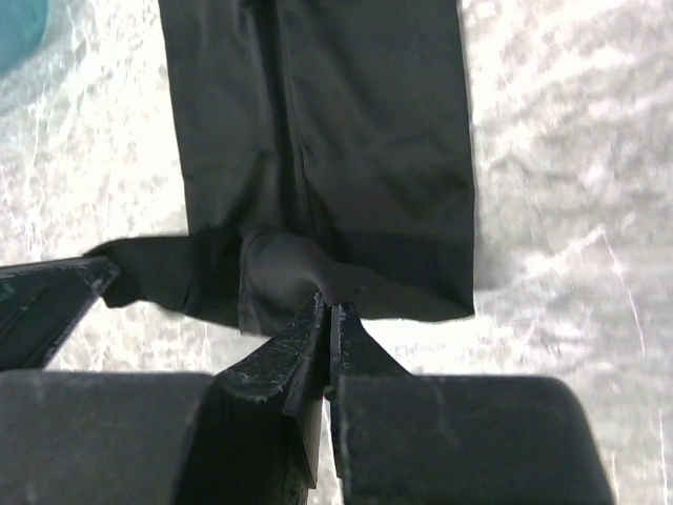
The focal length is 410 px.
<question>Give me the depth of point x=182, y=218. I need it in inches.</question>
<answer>13.6</answer>
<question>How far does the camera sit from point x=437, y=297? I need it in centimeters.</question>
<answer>25.1</answer>
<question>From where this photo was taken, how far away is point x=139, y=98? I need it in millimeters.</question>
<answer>346</answer>
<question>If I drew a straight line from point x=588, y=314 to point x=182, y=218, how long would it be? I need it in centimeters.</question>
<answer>30.2</answer>
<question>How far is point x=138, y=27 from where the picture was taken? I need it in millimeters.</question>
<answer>336</answer>
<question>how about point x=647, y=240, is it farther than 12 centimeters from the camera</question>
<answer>Yes</answer>
